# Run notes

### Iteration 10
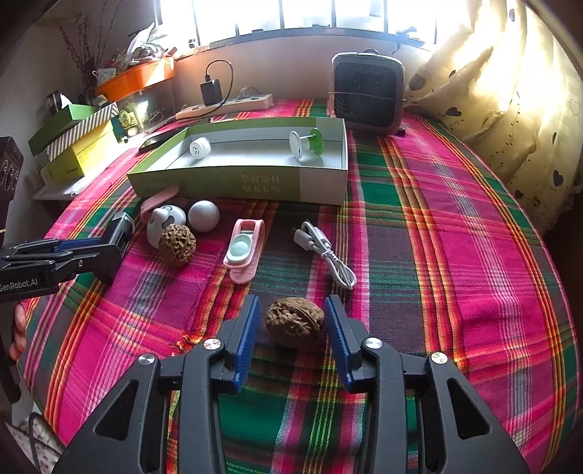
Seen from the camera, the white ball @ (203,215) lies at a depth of 16.7 centimeters.
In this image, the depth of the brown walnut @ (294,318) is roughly 10.2 centimeters.
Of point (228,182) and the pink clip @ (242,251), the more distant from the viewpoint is point (228,182).
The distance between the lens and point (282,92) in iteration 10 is 53.5 centimeters.

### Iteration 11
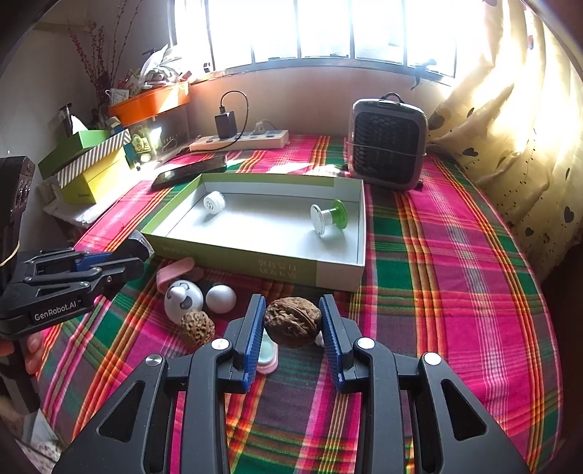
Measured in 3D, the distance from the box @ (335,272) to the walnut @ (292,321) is 8.3 centimeters.
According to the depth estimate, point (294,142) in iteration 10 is 23.7 centimeters from the camera.

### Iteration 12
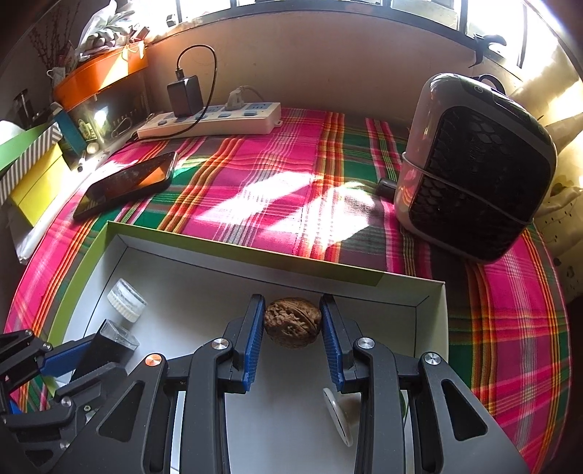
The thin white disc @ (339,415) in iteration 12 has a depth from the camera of 9.5 centimeters.
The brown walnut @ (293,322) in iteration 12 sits 10.3 centimeters from the camera.

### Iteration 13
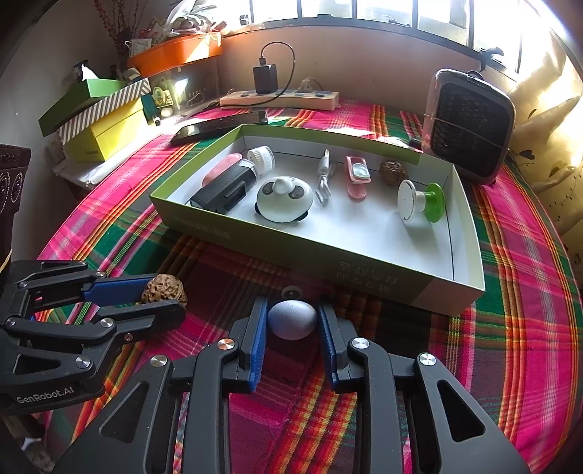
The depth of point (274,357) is 11.1 centimeters.
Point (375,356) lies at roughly 6.9 centimeters from the camera.
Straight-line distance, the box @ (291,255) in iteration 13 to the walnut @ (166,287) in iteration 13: 7.7 centimeters.
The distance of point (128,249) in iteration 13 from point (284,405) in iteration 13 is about 18.1 centimeters.
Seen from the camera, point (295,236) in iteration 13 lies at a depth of 11.6 centimeters.
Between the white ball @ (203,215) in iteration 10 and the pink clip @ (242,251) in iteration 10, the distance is 5.8 centimeters.
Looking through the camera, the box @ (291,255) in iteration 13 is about 13.1 centimeters away.
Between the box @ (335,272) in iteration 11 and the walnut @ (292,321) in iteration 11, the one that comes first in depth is the walnut.
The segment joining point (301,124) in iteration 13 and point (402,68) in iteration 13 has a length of 31.7 centimeters.
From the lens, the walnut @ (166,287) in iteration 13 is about 11.5 centimeters away.
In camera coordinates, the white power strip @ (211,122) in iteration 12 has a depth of 27.4 centimeters.
